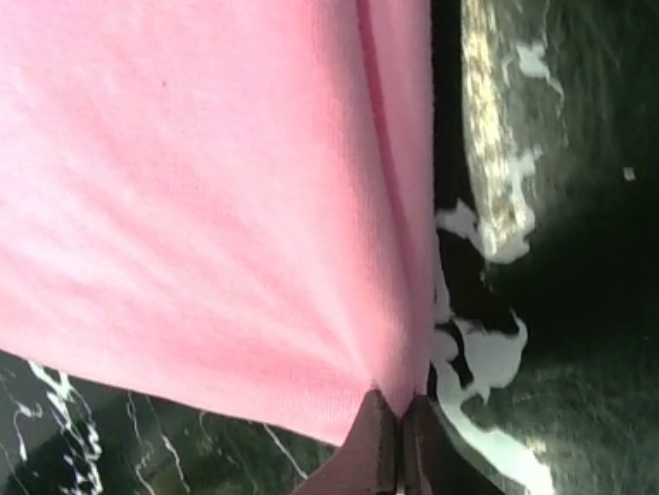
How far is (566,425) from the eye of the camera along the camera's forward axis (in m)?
0.134

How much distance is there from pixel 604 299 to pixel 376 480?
56 millimetres

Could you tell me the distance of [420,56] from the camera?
0.373 ft

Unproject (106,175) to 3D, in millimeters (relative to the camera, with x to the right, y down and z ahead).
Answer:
(-51, -16, 163)

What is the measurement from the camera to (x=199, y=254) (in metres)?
0.158

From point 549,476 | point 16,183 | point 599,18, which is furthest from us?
point 16,183

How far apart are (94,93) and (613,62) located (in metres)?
0.107

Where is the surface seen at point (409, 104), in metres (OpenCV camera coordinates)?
(0.014, -0.024, 0.117)

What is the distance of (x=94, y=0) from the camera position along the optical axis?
0.142m

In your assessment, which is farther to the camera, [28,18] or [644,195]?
[28,18]

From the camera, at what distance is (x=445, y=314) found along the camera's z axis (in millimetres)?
139

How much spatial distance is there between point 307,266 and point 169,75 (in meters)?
0.046

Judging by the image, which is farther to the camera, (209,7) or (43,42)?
(43,42)

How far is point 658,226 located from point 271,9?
0.074 metres

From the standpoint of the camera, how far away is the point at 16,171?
18.5cm

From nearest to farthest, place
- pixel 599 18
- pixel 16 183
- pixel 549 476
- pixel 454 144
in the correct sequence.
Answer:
pixel 599 18 → pixel 454 144 → pixel 549 476 → pixel 16 183

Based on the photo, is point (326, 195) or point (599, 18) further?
point (326, 195)

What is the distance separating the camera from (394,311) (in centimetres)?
13.0

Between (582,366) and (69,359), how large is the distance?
16.0 centimetres

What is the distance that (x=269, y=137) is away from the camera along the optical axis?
0.431ft

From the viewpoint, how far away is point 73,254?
7.38 inches

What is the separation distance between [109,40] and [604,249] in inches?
4.11

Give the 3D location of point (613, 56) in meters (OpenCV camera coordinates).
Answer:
(0.043, -0.029, 0.101)
